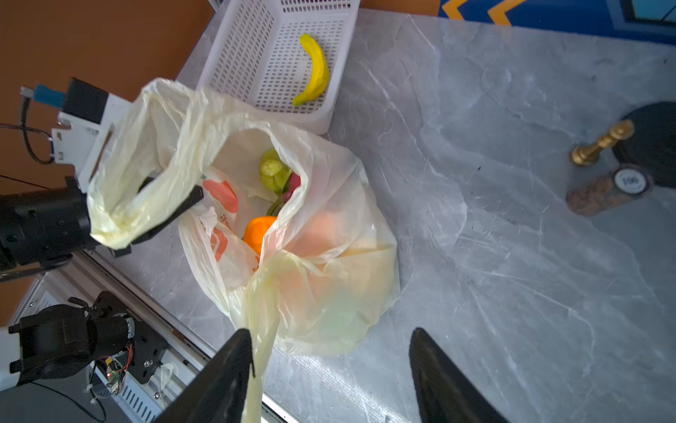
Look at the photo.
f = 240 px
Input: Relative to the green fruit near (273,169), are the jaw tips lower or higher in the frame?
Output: lower
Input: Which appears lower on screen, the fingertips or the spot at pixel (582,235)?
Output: the fingertips
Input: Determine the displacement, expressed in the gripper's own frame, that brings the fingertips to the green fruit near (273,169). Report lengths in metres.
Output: left by 0.096, then down by 0.032, then forward by 0.303
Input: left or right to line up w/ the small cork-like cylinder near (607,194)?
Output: right
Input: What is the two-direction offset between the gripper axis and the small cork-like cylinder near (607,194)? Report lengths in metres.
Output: right by 0.325, then down by 0.026
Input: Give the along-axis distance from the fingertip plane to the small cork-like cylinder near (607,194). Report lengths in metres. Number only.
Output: 0.196
